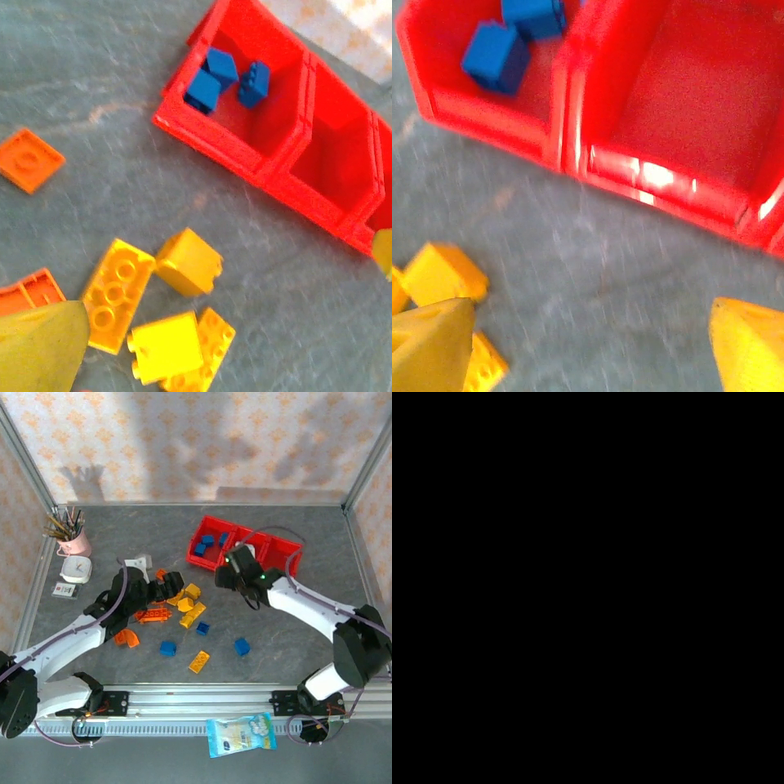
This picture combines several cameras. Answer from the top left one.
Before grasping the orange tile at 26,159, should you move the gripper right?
No.
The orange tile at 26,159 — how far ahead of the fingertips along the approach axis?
5.1 inches.
